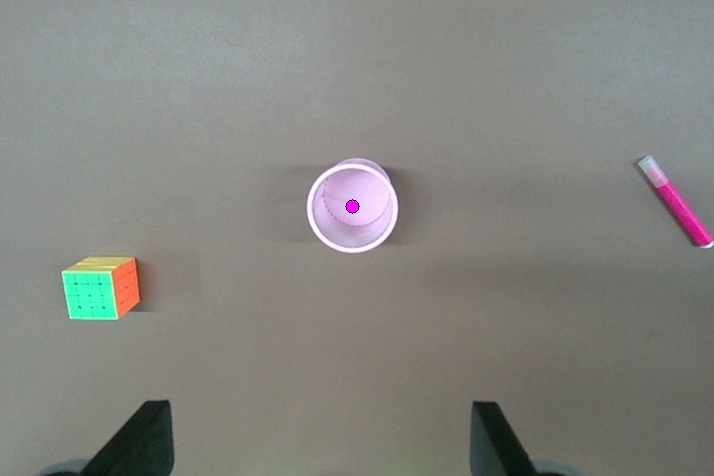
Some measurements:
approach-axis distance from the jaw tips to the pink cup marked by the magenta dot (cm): 43.7
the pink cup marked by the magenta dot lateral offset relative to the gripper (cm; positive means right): +0.9
